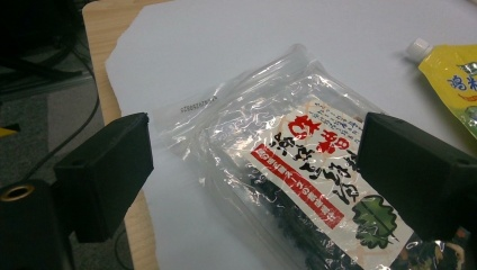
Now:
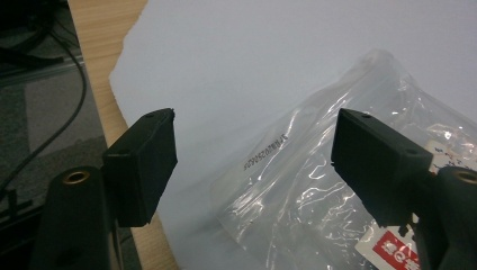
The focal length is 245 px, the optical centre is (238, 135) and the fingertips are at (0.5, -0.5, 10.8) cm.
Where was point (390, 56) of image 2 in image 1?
[304, 48]
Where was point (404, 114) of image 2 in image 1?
[302, 84]
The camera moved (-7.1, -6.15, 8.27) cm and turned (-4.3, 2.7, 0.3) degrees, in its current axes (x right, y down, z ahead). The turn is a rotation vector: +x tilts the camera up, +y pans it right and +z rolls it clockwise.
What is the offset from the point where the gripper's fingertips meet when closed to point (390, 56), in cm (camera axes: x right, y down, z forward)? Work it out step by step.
Match in image 1: (304, 48)
Lens distortion: small
Corrected for the turn = (304, 48) rotated by (4.3, -2.7, -0.3) degrees = (293, 28)
Shift in x = 293 - 390 = -97 px
Pixels from centre = 293 - 238 = 55 px
Depth = (focal length * move right - pixels from centre * move ahead) / shift = (245 * (-7.1) - 55 * 8.27) / (-97) = (-1739.5 - 454.85) / (-97) = -2194.35 / (-97) = 22.6 cm
Right of the camera ≈ 14.2 cm
Down from the camera ≈ -7.4 cm
From the fingertips = (right, down, depth) - fingertips = (14.2, -7.4, 22.6) - (0.5, -0.5, 10.8) = (13.7, -6.9, 11.8) cm
Between the fingers? no
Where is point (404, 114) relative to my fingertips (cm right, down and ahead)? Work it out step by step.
Match in image 1: (302, 84)
Lens distortion: small
Corrected for the turn = (302, 84) rotated by (4.3, -2.7, -0.3) degrees = (291, 65)
Shift in x = 291 - 404 = -113 px
Pixels from centre = 291 - 238 = 53 px
Depth = (focal length * move right - pixels from centre * move ahead) / shift = (245 * (-7.1) - 53 * 8.27) / (-113) = (-1739.5 - 438.31) / (-113) = -2177.81 / (-113) = 19.3 cm
Right of the camera = (x - centre x) * depth / focal length = (404 - 238) * 19.3 / 245 = 13.1 cm
Down from the camera = (y - centre y) * depth / focal length = (114 - 135) * 19.3 / 245 = -1.7 cm
From the fingertips = (right, down, depth) - fingertips = (13.1, -1.7, 19.3) - (0.5, -0.5, 10.8) = (12.6, -1.2, 8.5) cm
Between the fingers? no
